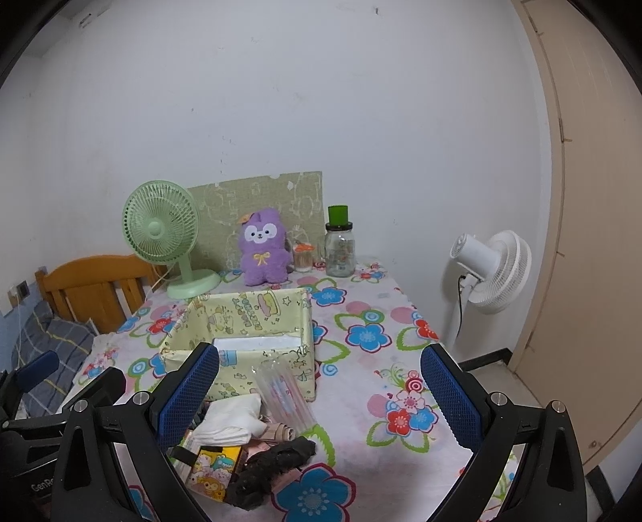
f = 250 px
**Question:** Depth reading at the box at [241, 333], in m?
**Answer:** 0.413 m.

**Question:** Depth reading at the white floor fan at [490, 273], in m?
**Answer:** 0.639 m.

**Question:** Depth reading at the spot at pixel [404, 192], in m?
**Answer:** 0.730 m.

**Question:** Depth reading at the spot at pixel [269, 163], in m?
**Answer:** 0.665 m.

